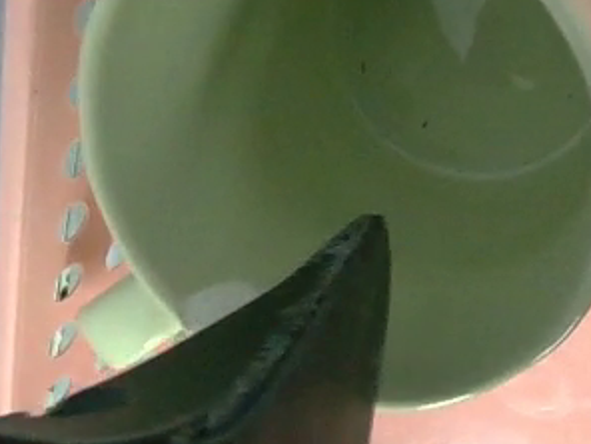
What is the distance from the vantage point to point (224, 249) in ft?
0.539

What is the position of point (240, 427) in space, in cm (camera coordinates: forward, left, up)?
(7.4, 0.4, -1.6)

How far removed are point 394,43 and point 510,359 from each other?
0.312 feet

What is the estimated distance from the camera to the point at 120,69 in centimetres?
14.4

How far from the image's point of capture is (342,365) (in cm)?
11.3

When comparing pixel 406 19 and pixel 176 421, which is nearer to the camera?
pixel 176 421

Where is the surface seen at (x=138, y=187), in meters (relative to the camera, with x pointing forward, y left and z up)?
(0.153, 0.025, 0.006)

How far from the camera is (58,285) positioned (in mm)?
194

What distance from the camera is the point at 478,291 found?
0.162 meters

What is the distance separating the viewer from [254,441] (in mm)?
78

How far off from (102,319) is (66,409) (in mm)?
95

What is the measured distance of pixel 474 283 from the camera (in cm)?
16.4

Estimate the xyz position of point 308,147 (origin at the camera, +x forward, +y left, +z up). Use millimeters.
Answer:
(191, -3, 16)

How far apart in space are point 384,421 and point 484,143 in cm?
10.3

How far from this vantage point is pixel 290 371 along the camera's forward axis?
8.9 cm

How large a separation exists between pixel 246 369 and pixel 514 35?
0.132 m

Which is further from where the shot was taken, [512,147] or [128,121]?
[512,147]

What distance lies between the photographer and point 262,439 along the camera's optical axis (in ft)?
0.262

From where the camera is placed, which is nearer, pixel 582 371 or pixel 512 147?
pixel 512 147

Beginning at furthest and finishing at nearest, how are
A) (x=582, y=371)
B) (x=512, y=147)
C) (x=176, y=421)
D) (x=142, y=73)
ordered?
1. (x=582, y=371)
2. (x=512, y=147)
3. (x=142, y=73)
4. (x=176, y=421)

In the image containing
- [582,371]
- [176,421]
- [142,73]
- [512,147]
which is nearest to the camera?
[176,421]

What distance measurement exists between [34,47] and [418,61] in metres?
0.086
